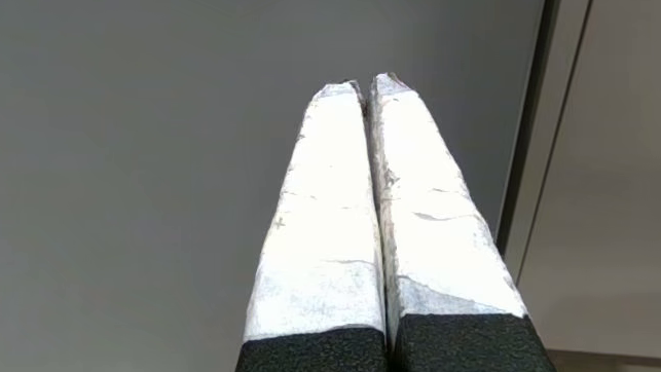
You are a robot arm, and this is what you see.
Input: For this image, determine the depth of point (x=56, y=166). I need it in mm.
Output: 515 mm from the camera.
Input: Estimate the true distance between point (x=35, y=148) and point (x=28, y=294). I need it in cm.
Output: The distance is about 24.6 cm.
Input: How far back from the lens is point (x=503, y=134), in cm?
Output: It's about 45.3 cm away.
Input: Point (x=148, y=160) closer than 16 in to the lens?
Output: nope
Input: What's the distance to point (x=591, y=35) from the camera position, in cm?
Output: I'd say 48.2 cm.
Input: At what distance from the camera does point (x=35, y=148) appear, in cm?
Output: Looks like 49.9 cm.
